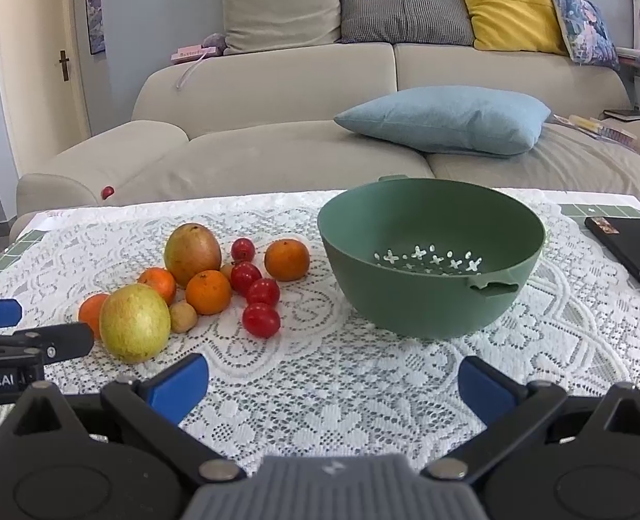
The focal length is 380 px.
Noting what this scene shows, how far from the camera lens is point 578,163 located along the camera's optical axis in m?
0.70

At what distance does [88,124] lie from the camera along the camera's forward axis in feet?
8.43

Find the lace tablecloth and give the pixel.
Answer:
(339, 383)

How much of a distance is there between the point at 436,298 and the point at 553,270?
0.21 metres

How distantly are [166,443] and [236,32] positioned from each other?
150.3cm

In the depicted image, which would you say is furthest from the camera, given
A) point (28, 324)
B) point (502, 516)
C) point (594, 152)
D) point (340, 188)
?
point (594, 152)

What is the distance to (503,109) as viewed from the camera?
2.263ft

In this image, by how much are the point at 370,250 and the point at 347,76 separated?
3.323 ft

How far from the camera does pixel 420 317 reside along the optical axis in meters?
0.27

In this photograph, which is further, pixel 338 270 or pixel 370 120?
pixel 370 120

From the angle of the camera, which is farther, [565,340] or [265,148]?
[265,148]

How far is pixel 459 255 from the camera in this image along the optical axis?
0.40 meters

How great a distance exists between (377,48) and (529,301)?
1169 mm

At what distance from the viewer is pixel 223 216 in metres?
0.57

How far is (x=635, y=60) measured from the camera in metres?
1.01

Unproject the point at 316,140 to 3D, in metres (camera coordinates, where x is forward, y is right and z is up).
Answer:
(0.873, -0.010, 0.277)

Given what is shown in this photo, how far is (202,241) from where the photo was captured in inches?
14.83

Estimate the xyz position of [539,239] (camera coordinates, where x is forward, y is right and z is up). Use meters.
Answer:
(0.279, 0.178, 0.017)
